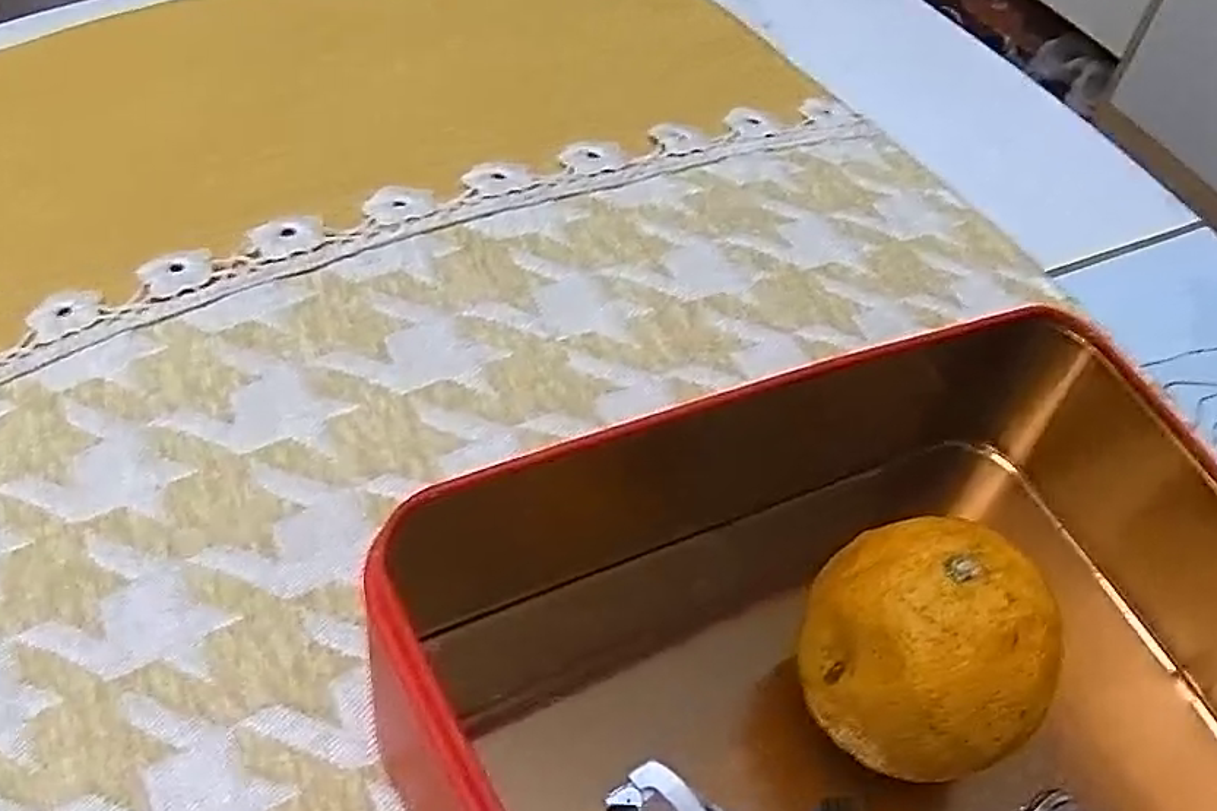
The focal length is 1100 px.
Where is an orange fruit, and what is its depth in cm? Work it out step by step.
Position in the image: (931, 640)
Edges: (796, 649), (1061, 649)
Size in pixels = 1061 - 796 = 265 px
True size ~ 5.2 cm
Distance = focal length * true size / size in pixels = 1100 * 5.2 / 265 = 21.6 cm
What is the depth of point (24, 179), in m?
0.280
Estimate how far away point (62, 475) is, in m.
0.231
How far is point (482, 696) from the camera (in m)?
0.223
